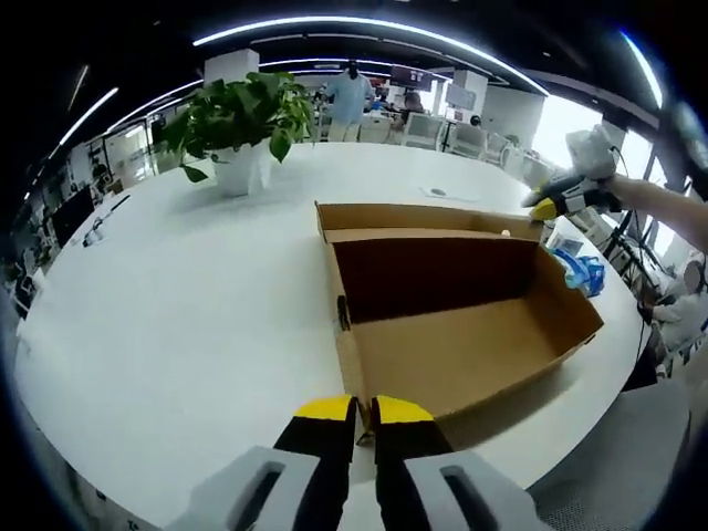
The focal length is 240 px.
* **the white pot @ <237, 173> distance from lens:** 410 millimetres.
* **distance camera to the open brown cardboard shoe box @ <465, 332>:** 250 millimetres.
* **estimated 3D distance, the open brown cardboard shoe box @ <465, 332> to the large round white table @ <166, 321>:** 374 millimetres.
